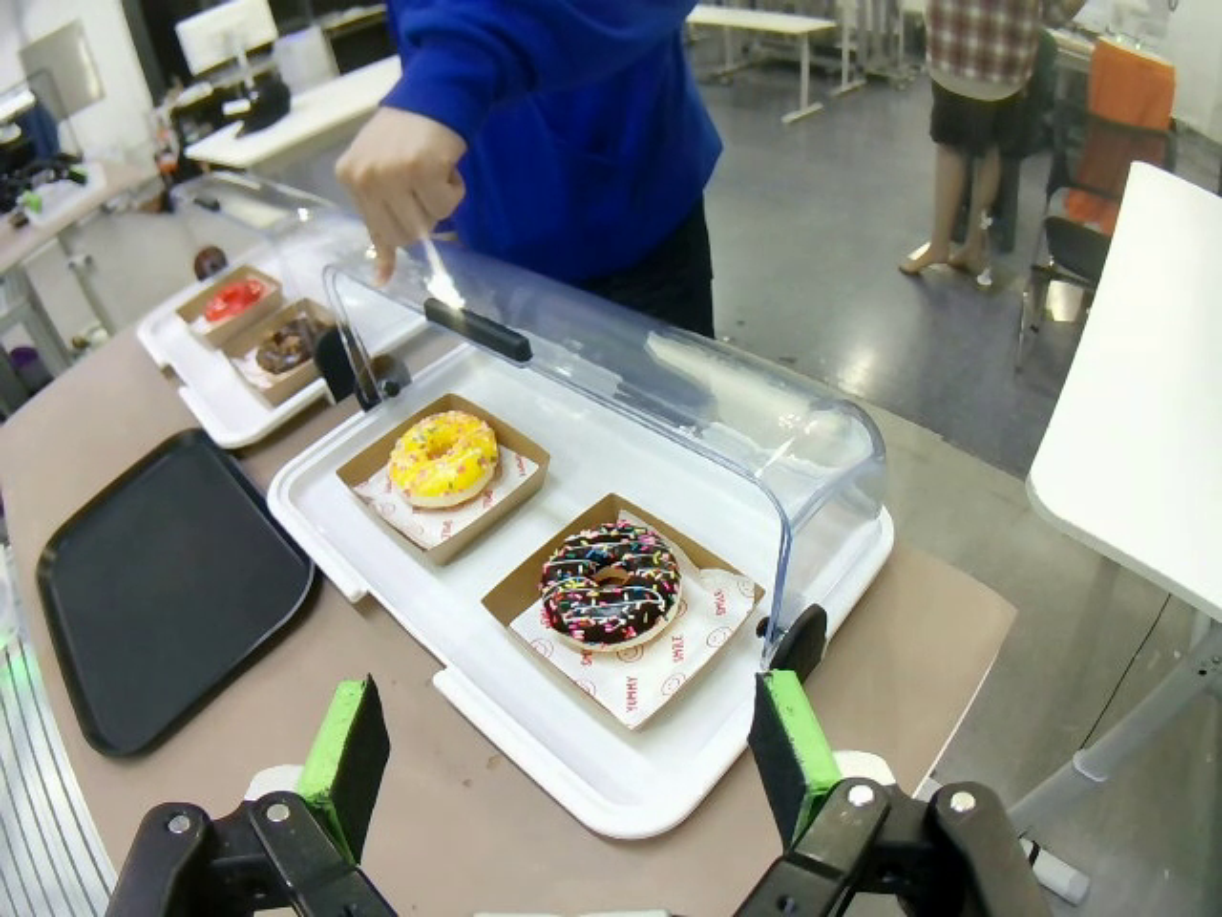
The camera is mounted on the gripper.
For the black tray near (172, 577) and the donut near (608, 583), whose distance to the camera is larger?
black tray
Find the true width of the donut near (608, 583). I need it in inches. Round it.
4
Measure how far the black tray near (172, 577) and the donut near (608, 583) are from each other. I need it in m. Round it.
0.41
